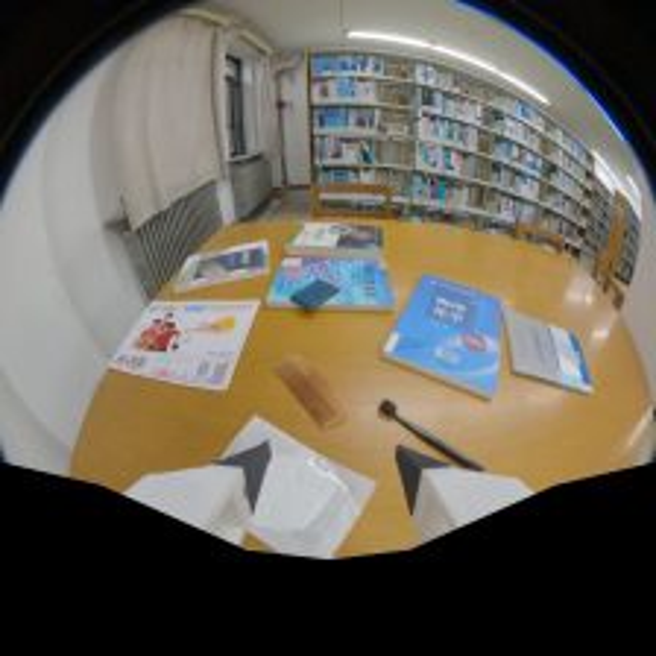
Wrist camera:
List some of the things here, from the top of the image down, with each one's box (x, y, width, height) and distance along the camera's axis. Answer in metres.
1. wooden chair: [310, 182, 82, 38], 1.099 m
2. white book: [284, 223, 100, 38], 0.670 m
3. blue book: [266, 258, 129, 52], 0.540 m
4. blue book: [381, 275, 120, 123], 0.435 m
5. dark blue wallet: [290, 278, 50, 32], 0.502 m
6. white magazine: [108, 302, 153, 88], 0.445 m
7. brown wooden comb: [275, 354, 73, 74], 0.367 m
8. black toothbrush: [381, 401, 102, 70], 0.330 m

